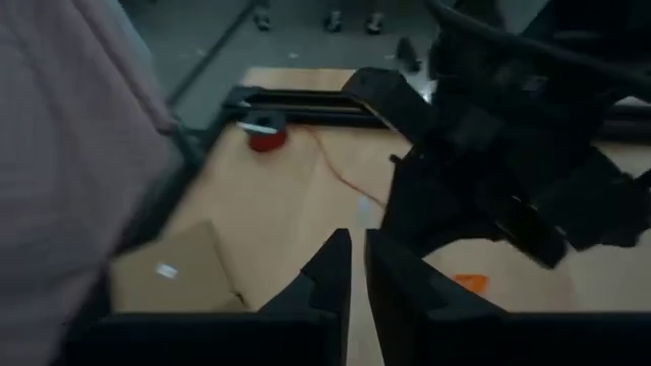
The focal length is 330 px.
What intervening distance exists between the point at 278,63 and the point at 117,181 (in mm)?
1323

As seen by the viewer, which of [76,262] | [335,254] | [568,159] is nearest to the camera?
[335,254]

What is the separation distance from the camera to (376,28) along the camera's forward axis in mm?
2273

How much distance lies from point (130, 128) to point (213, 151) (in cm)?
76.0

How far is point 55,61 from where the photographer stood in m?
0.87

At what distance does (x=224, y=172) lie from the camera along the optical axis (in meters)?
0.48

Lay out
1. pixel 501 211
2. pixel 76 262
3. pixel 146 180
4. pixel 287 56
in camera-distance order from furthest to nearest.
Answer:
pixel 287 56 → pixel 146 180 → pixel 76 262 → pixel 501 211

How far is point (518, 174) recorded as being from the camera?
16.6cm

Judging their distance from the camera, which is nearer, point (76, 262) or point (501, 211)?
point (501, 211)

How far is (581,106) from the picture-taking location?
15.4 cm

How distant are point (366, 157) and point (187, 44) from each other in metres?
2.46

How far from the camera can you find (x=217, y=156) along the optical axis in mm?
506

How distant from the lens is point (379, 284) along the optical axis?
0.08m

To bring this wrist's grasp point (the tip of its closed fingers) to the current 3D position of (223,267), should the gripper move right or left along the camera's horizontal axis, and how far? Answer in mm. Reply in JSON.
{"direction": "left", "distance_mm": 110}

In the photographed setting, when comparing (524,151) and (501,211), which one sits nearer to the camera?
(524,151)

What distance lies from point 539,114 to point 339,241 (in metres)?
0.14

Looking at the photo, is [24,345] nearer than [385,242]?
No

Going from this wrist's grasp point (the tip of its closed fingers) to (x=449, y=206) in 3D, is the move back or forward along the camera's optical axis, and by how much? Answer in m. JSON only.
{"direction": "forward", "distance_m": 0.087}

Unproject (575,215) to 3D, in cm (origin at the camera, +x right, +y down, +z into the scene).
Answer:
(11.0, 1.3, 14.5)

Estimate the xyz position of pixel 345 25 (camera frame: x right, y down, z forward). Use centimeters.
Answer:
(13.0, -117.2, 240.0)

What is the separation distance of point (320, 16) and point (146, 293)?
2641mm

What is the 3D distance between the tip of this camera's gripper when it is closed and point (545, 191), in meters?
0.10

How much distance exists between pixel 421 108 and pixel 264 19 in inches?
105.27

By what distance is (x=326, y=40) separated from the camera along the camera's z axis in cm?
226.9

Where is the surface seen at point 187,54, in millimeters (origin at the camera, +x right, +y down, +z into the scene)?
(-995, -935, 2325)

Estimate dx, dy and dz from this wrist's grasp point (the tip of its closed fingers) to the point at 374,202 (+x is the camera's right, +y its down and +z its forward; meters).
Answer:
(0.050, 0.003, 0.312)

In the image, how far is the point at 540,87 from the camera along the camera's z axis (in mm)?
165
